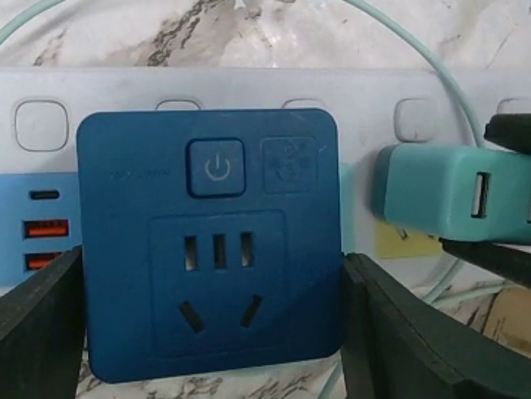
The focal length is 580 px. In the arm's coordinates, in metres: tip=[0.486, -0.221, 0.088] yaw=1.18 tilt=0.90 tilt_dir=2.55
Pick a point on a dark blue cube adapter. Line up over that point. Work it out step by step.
Dark blue cube adapter: at (212, 208)
Spot straight below the gripper: (218, 267)
Offset right in the image ≈ -0.005 m
Offset up in the image ≈ 0.015 m
Image right, in the arm's axes = (cos(yaw), sin(yaw)) = (cos(1.18), sin(1.18)) = (0.381, 0.925)
Image up, in the arm's axes = (-sin(yaw), cos(yaw)) = (-0.925, 0.381)
Move = offset right * image right + offset up * image up = -0.005 * (0.381, 0.925) + 0.015 * (-0.925, 0.381) = (-0.016, 0.001) m
Goal = tip + move = (0.486, -0.221) + (-0.016, 0.001) = (0.470, -0.220) m
Distance to move = sqrt((-0.016)^2 + 0.001^2) = 0.016 m
Lined up already (within 0.02 m)? 0.016 < 0.02, so yes
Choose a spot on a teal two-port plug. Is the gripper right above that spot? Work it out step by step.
Teal two-port plug: at (456, 193)
Spot straight below the gripper: (218, 267)
Offset right in the image ≈ 0.063 m
Offset up in the image ≈ 0.018 m
Image right, in the arm's axes = (cos(yaw), sin(yaw)) = (cos(1.18), sin(1.18)) = (0.381, 0.925)
Image up, in the arm's axes = (-sin(yaw), cos(yaw)) = (-0.925, 0.381)
Move = offset right * image right + offset up * image up = 0.063 * (0.381, 0.925) + 0.018 * (-0.925, 0.381) = (0.007, 0.065) m
Goal = tip + move = (0.486, -0.221) + (0.007, 0.065) = (0.493, -0.156) m
Distance to move = sqrt(0.007^2 + 0.065^2) = 0.065 m
Lined up (within 0.02 m)? 0.065 >= 0.02, so no
